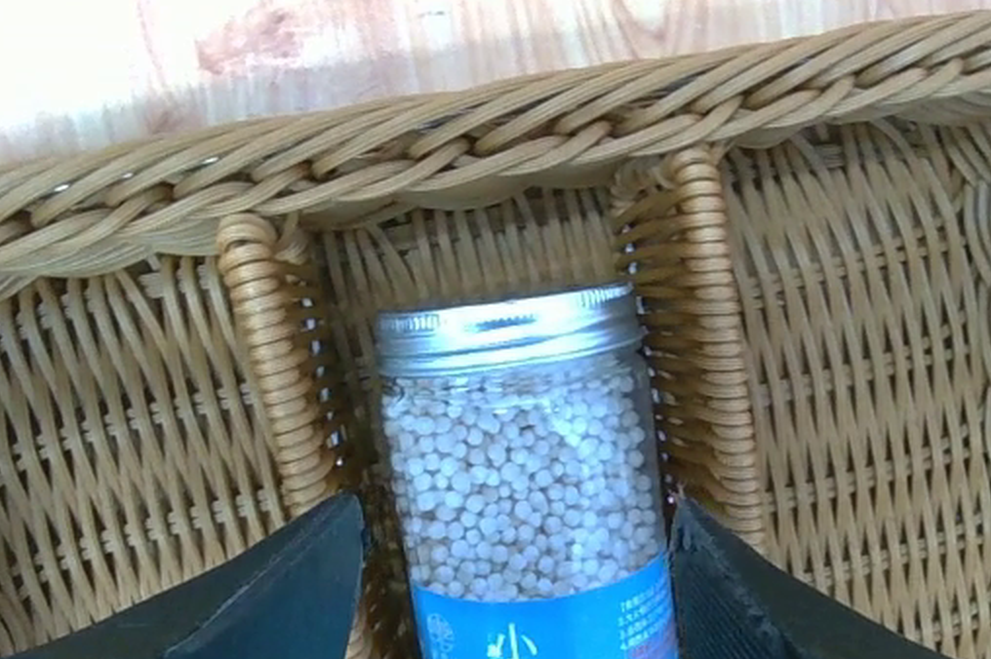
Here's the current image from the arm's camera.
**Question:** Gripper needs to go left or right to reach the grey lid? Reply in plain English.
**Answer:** Right, as far as I can tell.

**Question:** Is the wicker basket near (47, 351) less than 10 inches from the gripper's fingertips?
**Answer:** yes

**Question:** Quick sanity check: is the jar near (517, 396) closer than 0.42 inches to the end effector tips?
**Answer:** no

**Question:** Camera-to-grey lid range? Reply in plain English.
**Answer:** Approximately 6.4 inches.

